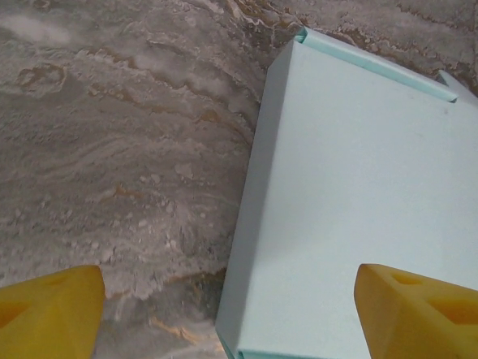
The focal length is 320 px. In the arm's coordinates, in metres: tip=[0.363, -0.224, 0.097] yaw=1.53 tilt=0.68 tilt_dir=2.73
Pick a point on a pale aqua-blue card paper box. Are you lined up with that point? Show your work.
Pale aqua-blue card paper box: pixel (363, 175)
Going straight down, the gripper lands at: (185, 256)
Error right in the image ~ 0.077 m
Error up in the image ~ 0.039 m
Image right, in the arm's axes = (cos(yaw), sin(yaw)) = (cos(1.53), sin(1.53)) = (0.041, 0.999)
Image up, in the arm's axes = (-sin(yaw), cos(yaw)) = (-0.999, 0.041)
Move = error right * image right + error up * image up = 0.077 * (0.041, 0.999) + 0.039 * (-0.999, 0.041) = (-0.036, 0.079) m
New position = tip + move = (0.363, -0.224) + (-0.036, 0.079) = (0.327, -0.145) m
Distance to move = sqrt((-0.036)**2 + 0.079**2) = 0.087 m
Lined up (within 0.02 m)? 0.087 >= 0.02, so no
